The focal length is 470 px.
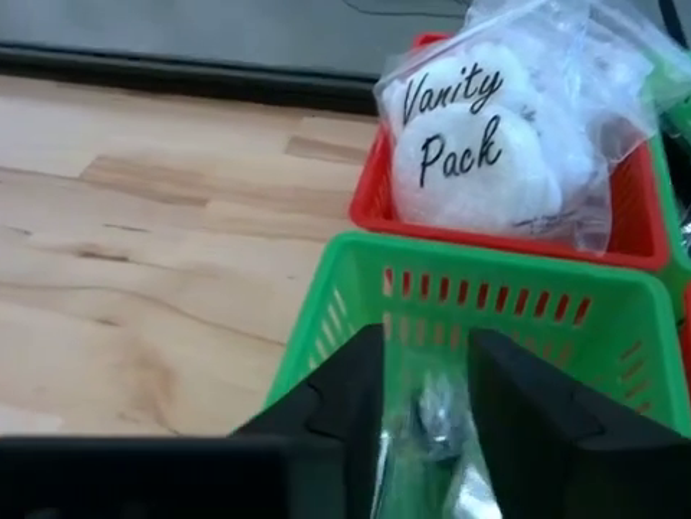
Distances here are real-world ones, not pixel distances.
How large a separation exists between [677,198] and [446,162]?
122 mm

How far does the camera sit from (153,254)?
253 millimetres

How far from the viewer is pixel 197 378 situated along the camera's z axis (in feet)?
0.672

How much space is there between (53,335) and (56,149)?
15.2cm

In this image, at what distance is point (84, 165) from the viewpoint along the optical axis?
1.005 feet

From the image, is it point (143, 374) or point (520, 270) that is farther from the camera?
point (143, 374)

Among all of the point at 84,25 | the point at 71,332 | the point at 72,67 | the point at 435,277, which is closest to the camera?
the point at 435,277

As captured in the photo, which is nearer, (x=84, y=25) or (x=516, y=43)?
(x=516, y=43)

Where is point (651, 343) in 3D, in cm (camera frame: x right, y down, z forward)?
(9.4, 2.6, 13.7)

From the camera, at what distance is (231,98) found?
1.112ft

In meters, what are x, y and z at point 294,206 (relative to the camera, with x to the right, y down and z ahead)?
(-0.028, -0.029, 0.266)

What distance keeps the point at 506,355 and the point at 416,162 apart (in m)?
0.117

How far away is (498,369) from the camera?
0.081 metres

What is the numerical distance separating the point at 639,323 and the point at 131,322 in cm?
21.2

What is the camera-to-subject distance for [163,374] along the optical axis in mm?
208

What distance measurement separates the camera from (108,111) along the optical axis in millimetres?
344

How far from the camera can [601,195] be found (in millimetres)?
156
